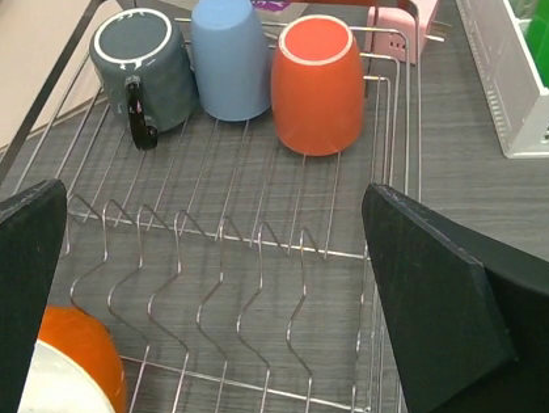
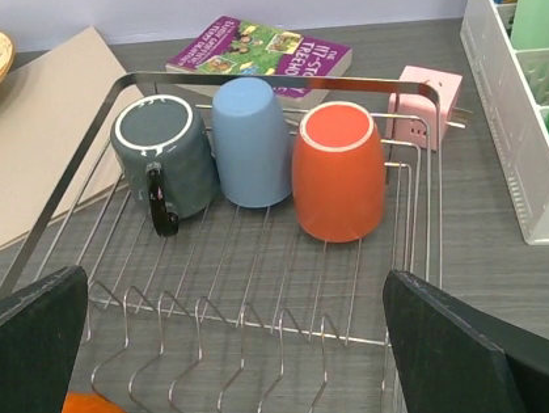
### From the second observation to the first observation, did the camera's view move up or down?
down

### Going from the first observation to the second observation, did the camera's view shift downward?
no

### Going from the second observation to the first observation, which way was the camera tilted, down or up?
down

